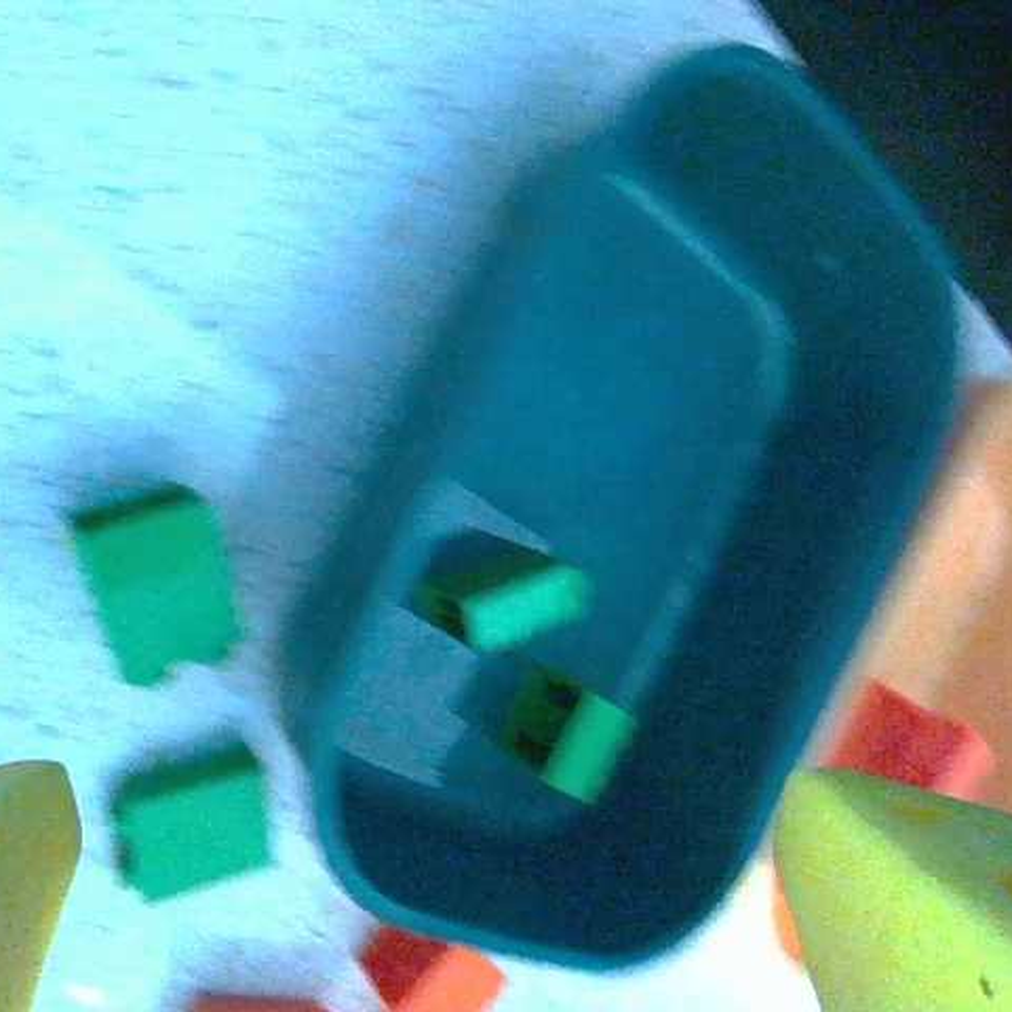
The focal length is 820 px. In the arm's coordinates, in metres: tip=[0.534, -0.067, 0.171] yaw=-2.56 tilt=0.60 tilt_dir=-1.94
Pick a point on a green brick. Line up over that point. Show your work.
Green brick: pixel (152, 557)
Going straight down, the gripper lands at: (184, 586)
Gap right in the picture ≈ -0.007 m
Gap up in the picture ≈ 0.007 m
Picture right, in the arm's axes = (cos(yaw), sin(yaw)) = (cos(-2.56), sin(-2.56)) = (-0.836, -0.549)
Picture up, in the arm's axes = (-sin(yaw), cos(yaw)) = (0.549, -0.836)
Move = gap right * picture right + gap up * picture up = -0.007 * (-0.836, -0.549) + 0.007 * (0.549, -0.836) = (0.010, -0.002) m
Goal = tip + move = (0.534, -0.067) + (0.010, -0.002) = (0.544, -0.069) m
Length of the move = sqrt(0.010^2 + (-0.002)^2) = 0.010 m
Lined up to begin with (within 0.02 m)? 0.010 < 0.02, so yes
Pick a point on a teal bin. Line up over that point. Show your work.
Teal bin: pixel (682, 391)
Going straight down, the gripper lands at: (184, 586)
Gap right in the picture ≈ 0.182 m
Gap up in the picture ≈ 0.046 m
Picture right, in the arm's axes = (cos(yaw), sin(yaw)) = (cos(-2.56), sin(-2.56)) = (-0.836, -0.549)
Picture up, in the arm's axes = (-sin(yaw), cos(yaw)) = (0.549, -0.836)
Move = gap right * picture right + gap up * picture up = 0.182 * (-0.836, -0.549) + 0.046 * (0.549, -0.836) = (-0.127, -0.138) m
Goal = tip + move = (0.534, -0.067) + (-0.127, -0.138) = (0.407, -0.205) m
Length of the move = sqrt((-0.127)^2 + (-0.138)^2) = 0.188 m
Lined up to begin with (within 0.02 m)? 0.188 >= 0.02, so no
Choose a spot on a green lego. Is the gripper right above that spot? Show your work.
Green lego: pixel (570, 732)
Going straight down, the gripper lands at: (184, 586)
Gap right in the picture ≈ 0.119 m
Gap up in the picture ≈ -0.061 m
Picture right, in the arm's axes = (cos(yaw), sin(yaw)) = (cos(-2.56), sin(-2.56)) = (-0.836, -0.549)
Picture up, in the arm's axes = (-sin(yaw), cos(yaw)) = (0.549, -0.836)
Move = gap right * picture right + gap up * picture up = 0.119 * (-0.836, -0.549) + (-0.061) * (0.549, -0.836) = (-0.133, -0.014) m
Goal = tip + move = (0.534, -0.067) + (-0.133, -0.014) = (0.401, -0.081) m
Length of the move = sqrt((-0.133)^2 + (-0.014)^2) = 0.134 m
Lined up (within 0.02 m)? 0.134 >= 0.02, so no
